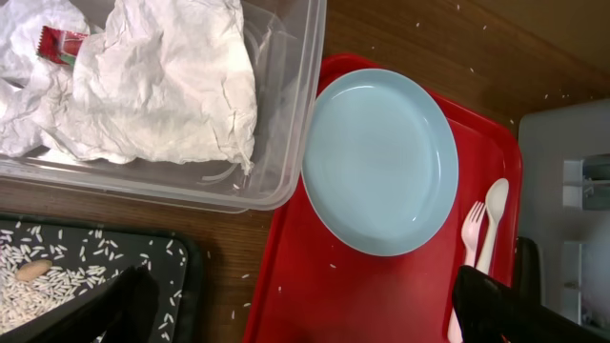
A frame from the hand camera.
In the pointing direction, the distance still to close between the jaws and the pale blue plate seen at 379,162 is 22 cm.
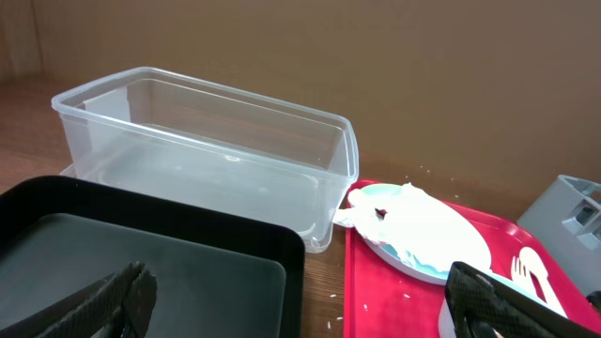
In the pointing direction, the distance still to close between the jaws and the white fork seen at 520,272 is 22 cm.
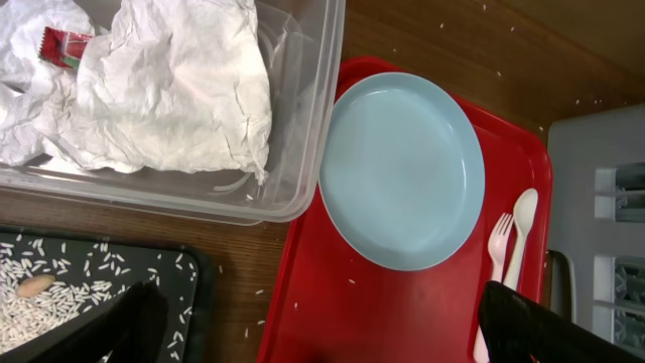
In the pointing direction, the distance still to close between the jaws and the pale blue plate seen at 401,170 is 22 cm.
